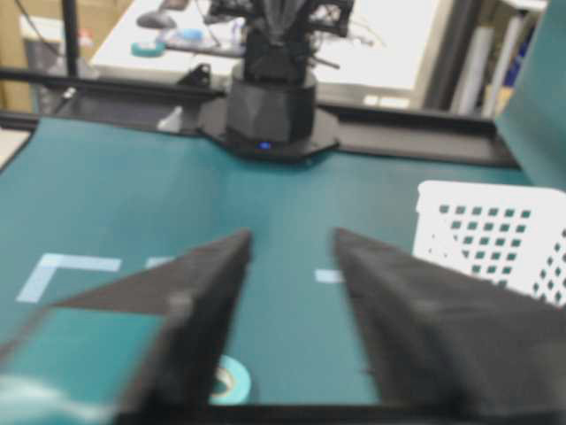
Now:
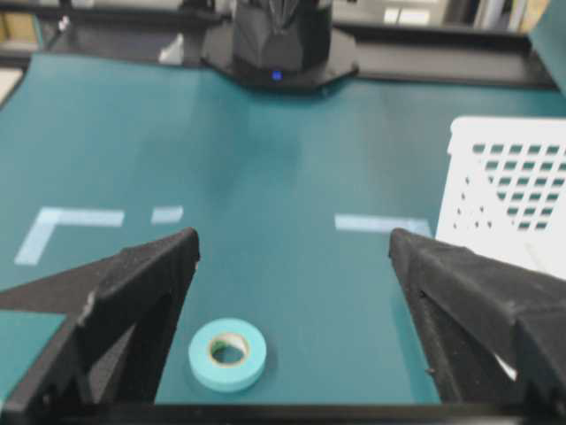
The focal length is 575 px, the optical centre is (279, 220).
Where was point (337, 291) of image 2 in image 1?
[316, 335]
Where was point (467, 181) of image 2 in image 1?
[433, 237]
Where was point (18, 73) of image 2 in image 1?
[25, 135]
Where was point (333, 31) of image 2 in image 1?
[318, 110]
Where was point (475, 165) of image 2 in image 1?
[441, 223]
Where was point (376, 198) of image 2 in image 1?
hidden
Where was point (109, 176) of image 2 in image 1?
[107, 227]
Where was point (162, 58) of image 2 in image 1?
[160, 126]
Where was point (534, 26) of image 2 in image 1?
[500, 112]
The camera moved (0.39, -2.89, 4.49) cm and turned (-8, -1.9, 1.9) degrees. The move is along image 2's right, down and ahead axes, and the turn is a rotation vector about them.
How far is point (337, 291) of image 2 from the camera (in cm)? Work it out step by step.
In image 1: (316, 335)
Lens distortion: small
Corrected for the turn = (316, 335) rotated by (8, 1.9, -1.9) degrees = (337, 252)
Disparity in y = 252 - 291 = -39 px
Pixels from centre = 252 - 220 = 32 px
Depth = (focal length · move down - pixels from centre · move ahead) / disparity = (575 · (-2.89) - 32 · 4.49) / (-39) = (-1661.75 - 143.68) / (-39) = -1805.43 / (-39) = 46.3 cm
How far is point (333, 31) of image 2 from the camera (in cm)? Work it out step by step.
In image 1: (318, 110)
Lens distortion: small
Corrected for the turn = (318, 110) rotated by (8, 1.9, -1.9) degrees = (334, 22)
Disparity in y = 22 - 31 = -9 px, too small to triangulate
Depth ≈ 82.8 cm
